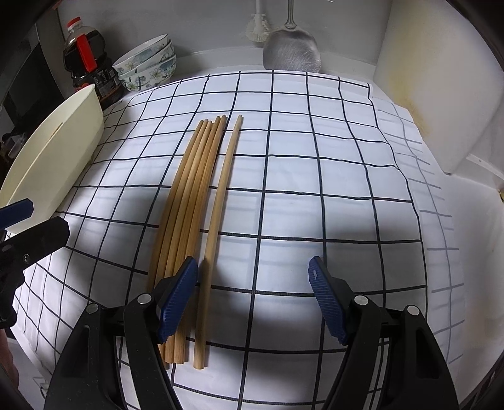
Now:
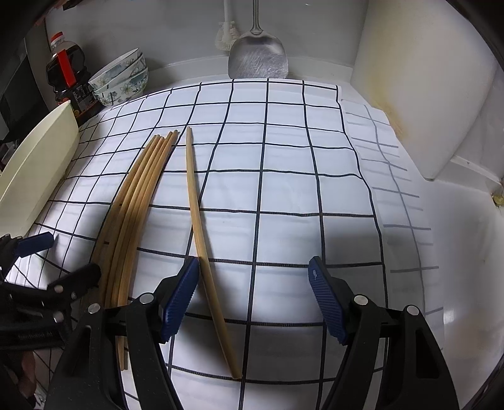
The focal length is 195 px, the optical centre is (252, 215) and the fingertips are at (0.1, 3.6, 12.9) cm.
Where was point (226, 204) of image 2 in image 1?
[288, 186]
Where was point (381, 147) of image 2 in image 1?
[408, 142]
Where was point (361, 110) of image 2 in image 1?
[390, 107]
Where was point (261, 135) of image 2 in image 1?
[308, 125]
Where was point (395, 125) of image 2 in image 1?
[418, 123]
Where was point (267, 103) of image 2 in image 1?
[308, 96]
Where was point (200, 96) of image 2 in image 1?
[241, 84]
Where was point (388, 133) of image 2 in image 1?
[413, 130]
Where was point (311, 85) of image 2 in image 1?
[346, 81]
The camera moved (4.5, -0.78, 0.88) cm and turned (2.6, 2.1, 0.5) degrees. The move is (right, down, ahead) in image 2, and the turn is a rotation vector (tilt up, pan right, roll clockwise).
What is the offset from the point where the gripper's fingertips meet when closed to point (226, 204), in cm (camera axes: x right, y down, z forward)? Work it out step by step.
Match in image 1: (288, 186)
Lens distortion: small
Corrected for the turn = (288, 186) rotated by (-2.6, -2.1, -0.5) degrees = (280, 195)
Disparity in x = 280 − 226 = 54 px
Pixels from centre = 280 − 252 = 28 px
Depth = (focal length × move right − pixels from centre × move ahead) / disparity = (195 × 4.5 − 28 × 0.88) / 54 = (877.5 − 24.64) / 54 = 852.86 / 54 = 15.8 cm
Right of the camera = (x − centre x) × depth / focal length = (226 − 252) × 15.8 / 195 = -2.1 cm
Down from the camera = (y − centre y) × depth / focal length = (204 − 215) × 15.8 / 195 = -0.9 cm
Offset = (right, down, depth) − fingertips = (-2.1, -0.9, 15.8) − (0.1, 3.6, 12.9) = (-2.2, -4.5, 2.9) cm
Would the fingertips close on that exact spot? no
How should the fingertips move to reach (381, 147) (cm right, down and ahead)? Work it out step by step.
Match in image 1: (408, 142)
Lens distortion: too large to triangulate
Estimated depth ≈ 18.8 cm
Right of the camera ≈ 15.6 cm
Down from the camera ≈ -8.2 cm
Offset = (right, down, depth) − fingertips = (15.6, -8.2, 18.8) − (0.1, 3.6, 12.9) = (15.5, -11.8, 5.9) cm
Would the fingertips close on that exact spot? no
